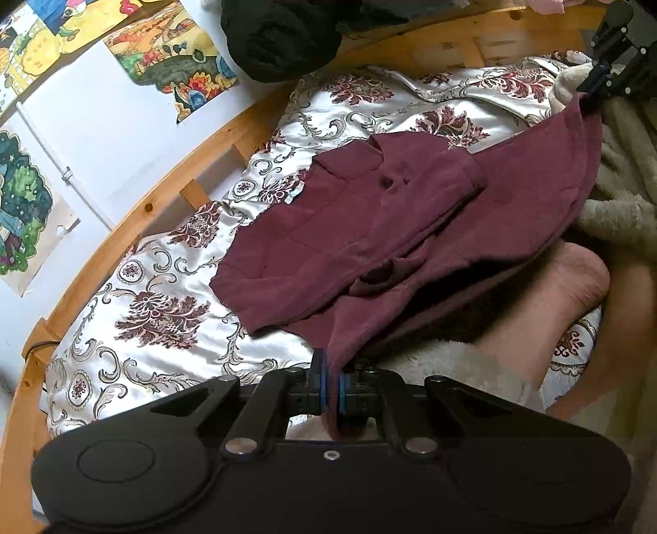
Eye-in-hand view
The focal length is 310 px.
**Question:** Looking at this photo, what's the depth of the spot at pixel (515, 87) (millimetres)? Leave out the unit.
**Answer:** 382

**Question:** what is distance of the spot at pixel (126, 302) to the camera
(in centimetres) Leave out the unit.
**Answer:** 48.2

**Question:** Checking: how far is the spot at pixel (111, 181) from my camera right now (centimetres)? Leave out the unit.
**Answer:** 58.6

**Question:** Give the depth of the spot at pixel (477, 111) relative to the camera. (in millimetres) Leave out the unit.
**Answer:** 439

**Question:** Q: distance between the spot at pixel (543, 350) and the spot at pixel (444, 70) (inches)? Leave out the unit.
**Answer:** 28.5

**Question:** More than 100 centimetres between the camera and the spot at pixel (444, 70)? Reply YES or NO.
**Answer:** NO

